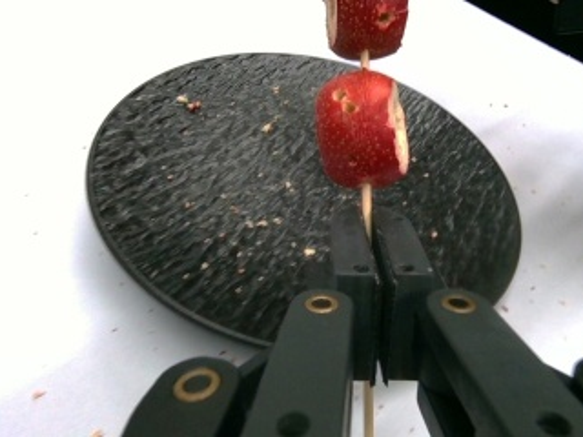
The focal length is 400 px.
**Question:** How far is the thin wooden skewer located at (367, 203) from me, looking through this camera? Give it in m. Reply in plain English.
**Answer:** I'd estimate 0.099 m.

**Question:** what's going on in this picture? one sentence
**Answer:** a dark gripper holds a thin wooden skewer with red fruit pieces on it in front of a round black plate with crumbs on a white surface.

**Question:** At what distance from the camera does pixel (250, 97) appear? Give it in m. Reply in plain English.
**Answer:** I'd estimate 0.242 m.

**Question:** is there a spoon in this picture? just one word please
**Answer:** no

**Question:** Distance from the thin wooden skewer located at (367, 203) to pixel (173, 255)? Give it in m. Reply in plain English.
**Answer:** They're about 0.087 m apart.

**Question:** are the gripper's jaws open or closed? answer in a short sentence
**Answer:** the jaws are closed around the stick.

**Question:** From the camera, how far is pixel (274, 410)? Give it in m. Reply in plain English.
**Answer:** It's 0.050 m away.

